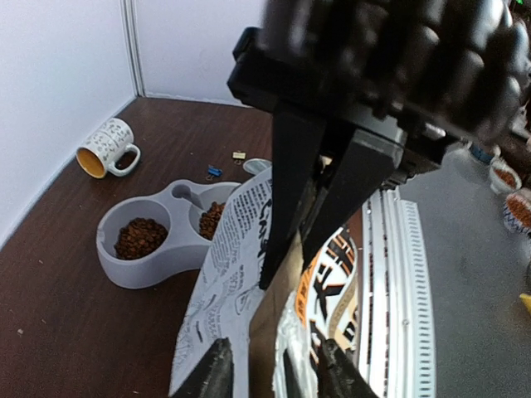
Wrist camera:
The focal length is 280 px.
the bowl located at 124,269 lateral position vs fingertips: Left by 216mm
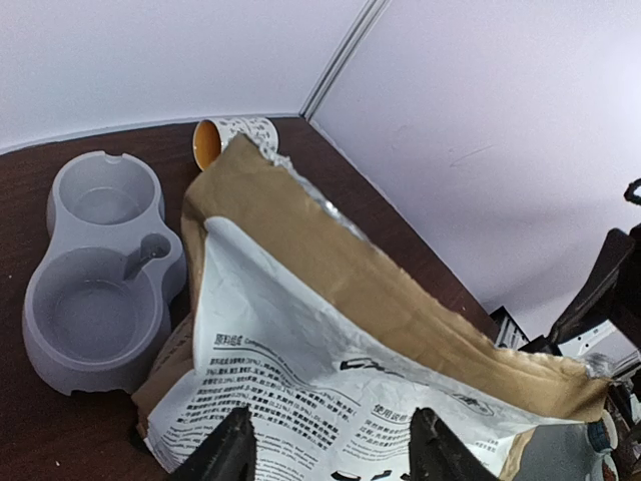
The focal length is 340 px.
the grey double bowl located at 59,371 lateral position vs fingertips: Left by 230mm
